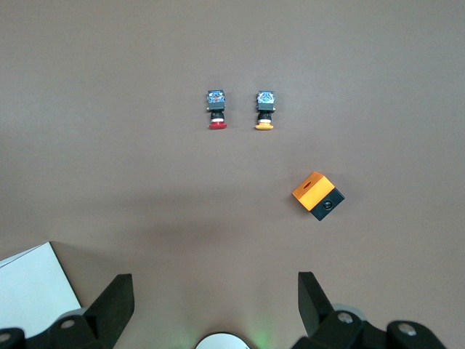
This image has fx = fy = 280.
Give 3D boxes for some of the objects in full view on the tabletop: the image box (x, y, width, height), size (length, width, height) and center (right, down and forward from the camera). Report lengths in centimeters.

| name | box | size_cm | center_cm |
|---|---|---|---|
| orange and black block | [292, 172, 53, 49] | [7.4, 7.2, 7.7] | [17.8, 4.1, 60.3] |
| orange and black block | [255, 91, 20, 39] | [8.0, 3.8, 2.5] | [6.9, -13.6, 60.5] |

